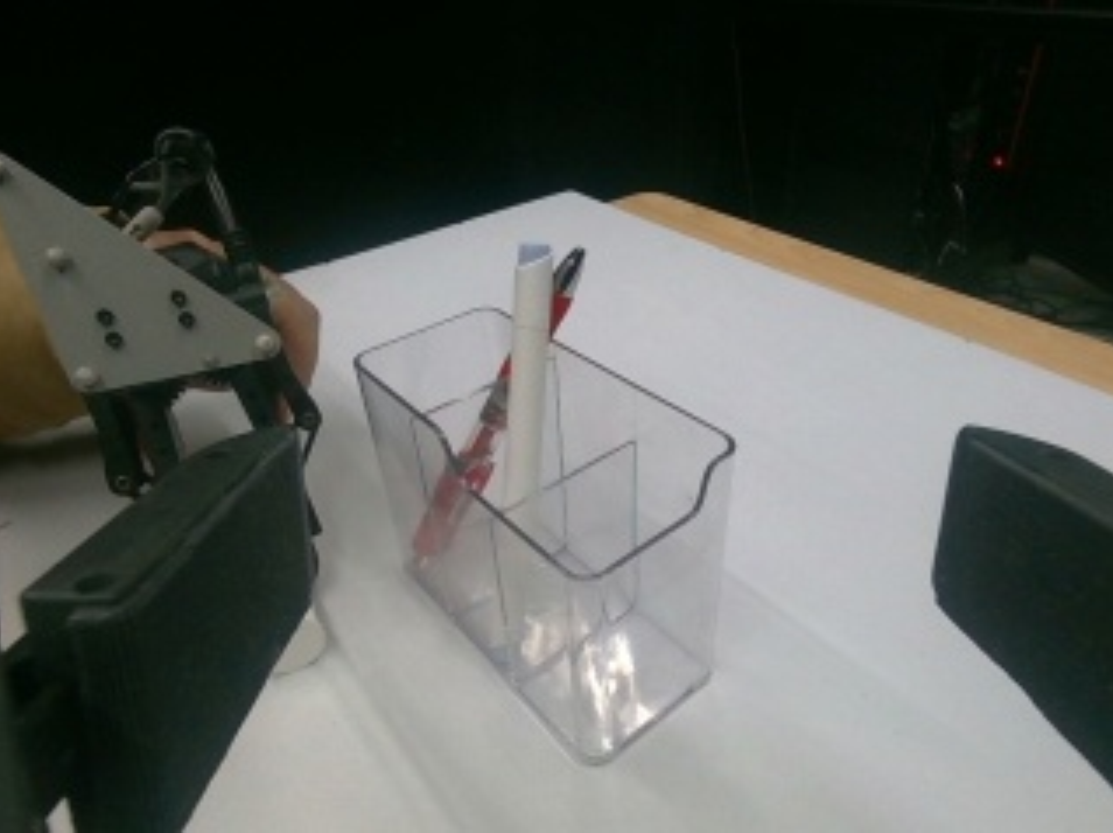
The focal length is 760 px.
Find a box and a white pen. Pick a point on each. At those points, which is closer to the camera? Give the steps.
Box: pixel (624, 572), depth ~ 20.2 cm
White pen: pixel (526, 383), depth ~ 25.5 cm
Comparison: 20.2 < 25.5
Closer to the camera: box
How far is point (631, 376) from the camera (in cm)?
45.0
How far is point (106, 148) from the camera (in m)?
0.956
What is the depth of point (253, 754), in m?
0.253
